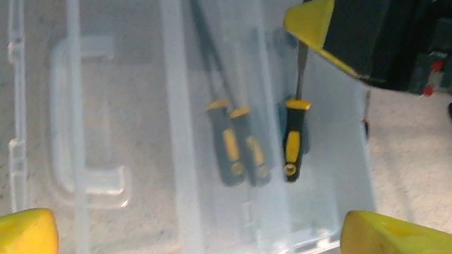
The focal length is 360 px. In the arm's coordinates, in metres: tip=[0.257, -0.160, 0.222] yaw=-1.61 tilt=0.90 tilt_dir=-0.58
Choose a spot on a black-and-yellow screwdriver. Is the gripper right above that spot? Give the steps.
Black-and-yellow screwdriver: at (295, 140)
Where the gripper would land: (45, 204)
Gap right in the image ~ 0.144 m
Gap up in the image ~ 0.047 m
Image right, in the arm's axes = (cos(yaw), sin(yaw)) = (cos(-1.61), sin(-1.61)) = (-0.039, -0.999)
Image up, in the arm's axes = (-sin(yaw), cos(yaw)) = (0.999, -0.039)
Move = gap right * image right + gap up * image up = 0.144 * (-0.039, -0.999) + 0.047 * (0.999, -0.039) = (0.041, -0.146) m
Goal = tip + move = (0.257, -0.160) + (0.041, -0.146) = (0.298, -0.306) m
Distance to move = sqrt(0.041**2 + (-0.146)**2) = 0.152 m
Lined up (within 0.02 m)? 0.152 >= 0.02, so no
